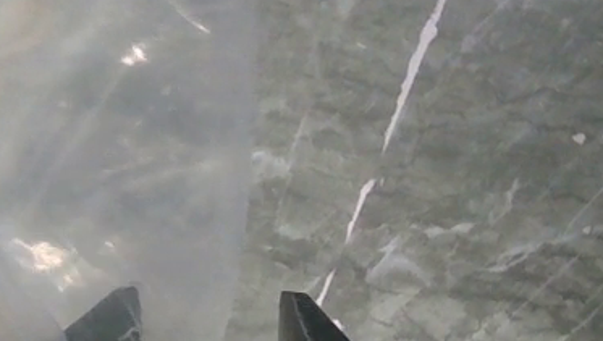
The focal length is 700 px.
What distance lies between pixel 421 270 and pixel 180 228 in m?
0.105

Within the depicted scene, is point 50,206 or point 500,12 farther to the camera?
point 50,206

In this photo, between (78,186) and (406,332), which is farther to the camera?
(78,186)

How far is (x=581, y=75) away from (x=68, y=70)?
225mm

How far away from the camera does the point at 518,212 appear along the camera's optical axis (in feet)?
0.933

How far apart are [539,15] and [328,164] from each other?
0.102 metres

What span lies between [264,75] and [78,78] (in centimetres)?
9.2

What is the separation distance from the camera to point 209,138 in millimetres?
312

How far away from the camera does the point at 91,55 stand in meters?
0.330

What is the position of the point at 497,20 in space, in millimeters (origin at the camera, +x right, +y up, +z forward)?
(78, 60, 296)

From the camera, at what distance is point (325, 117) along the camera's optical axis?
30.3 centimetres

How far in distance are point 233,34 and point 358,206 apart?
95 mm

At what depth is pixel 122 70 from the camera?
325 millimetres

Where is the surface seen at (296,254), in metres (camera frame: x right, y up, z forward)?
(-0.003, -0.036, 0.298)

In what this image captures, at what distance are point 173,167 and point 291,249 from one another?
0.066m

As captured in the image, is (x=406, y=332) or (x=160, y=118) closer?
(x=406, y=332)

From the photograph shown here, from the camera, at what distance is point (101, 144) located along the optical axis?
12.73 inches

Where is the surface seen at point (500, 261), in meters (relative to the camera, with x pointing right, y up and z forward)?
(0.078, -0.036, 0.283)

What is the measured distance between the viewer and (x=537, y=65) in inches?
11.45

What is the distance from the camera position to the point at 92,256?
0.317 metres

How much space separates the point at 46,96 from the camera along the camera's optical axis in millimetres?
332
